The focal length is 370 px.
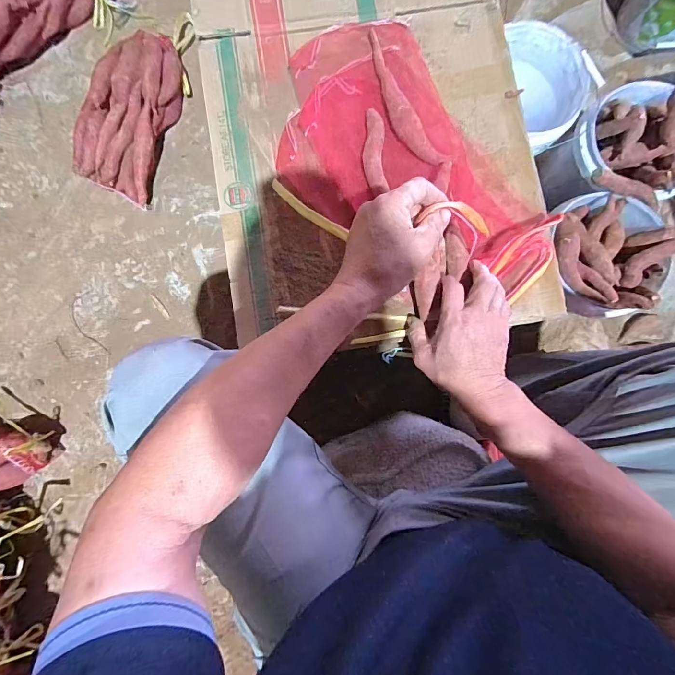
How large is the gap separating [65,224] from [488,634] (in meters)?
1.00

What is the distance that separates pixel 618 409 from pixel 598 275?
0.30 metres

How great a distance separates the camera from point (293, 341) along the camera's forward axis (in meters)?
0.28

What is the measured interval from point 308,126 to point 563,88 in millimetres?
505

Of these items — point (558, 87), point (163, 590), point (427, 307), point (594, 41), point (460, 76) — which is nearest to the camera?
point (163, 590)

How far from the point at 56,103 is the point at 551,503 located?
1214 millimetres

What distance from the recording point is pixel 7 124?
802mm

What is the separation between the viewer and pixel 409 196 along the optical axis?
316mm

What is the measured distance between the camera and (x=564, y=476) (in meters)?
0.36

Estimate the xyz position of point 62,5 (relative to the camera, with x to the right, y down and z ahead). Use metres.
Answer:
(-0.625, -0.753, 0.765)

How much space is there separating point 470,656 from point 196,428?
0.21 metres

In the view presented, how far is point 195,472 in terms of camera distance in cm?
24.7

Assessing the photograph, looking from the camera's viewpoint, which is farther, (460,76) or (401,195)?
(460,76)

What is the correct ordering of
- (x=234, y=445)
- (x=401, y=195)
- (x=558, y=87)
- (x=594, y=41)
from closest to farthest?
(x=234, y=445)
(x=401, y=195)
(x=558, y=87)
(x=594, y=41)

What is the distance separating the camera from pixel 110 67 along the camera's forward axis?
27.57 inches

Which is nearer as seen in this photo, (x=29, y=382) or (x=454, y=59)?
(x=454, y=59)

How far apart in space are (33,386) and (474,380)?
0.90 m

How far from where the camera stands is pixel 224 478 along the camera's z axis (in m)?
0.26

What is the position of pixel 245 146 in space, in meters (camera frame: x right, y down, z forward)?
(-0.129, -0.267, 0.493)

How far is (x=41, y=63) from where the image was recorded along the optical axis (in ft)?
2.68

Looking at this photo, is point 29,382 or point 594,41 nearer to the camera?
point 29,382

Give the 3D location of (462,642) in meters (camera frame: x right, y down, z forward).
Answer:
(0.072, 0.178, 0.229)

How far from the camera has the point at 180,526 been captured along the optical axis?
0.805ft
